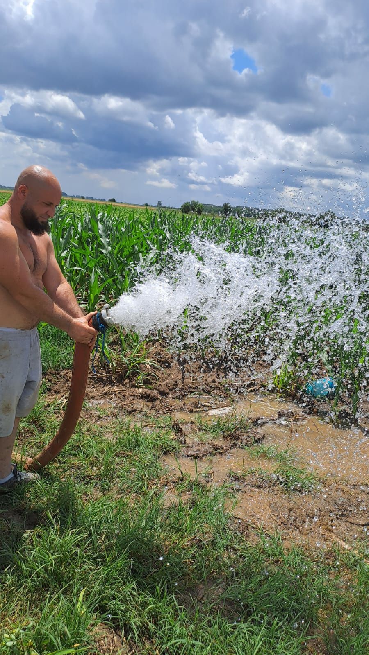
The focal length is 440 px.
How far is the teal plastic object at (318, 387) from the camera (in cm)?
385.9
